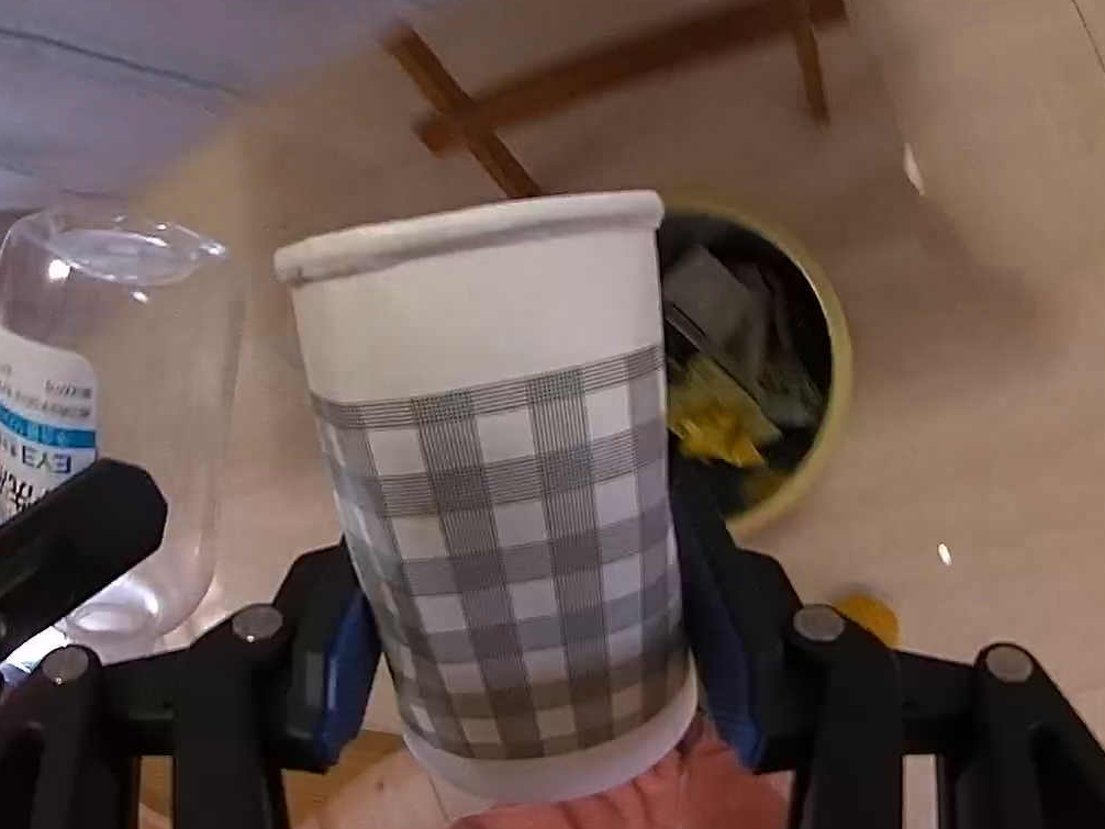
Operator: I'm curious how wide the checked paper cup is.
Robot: 4.1 centimeters
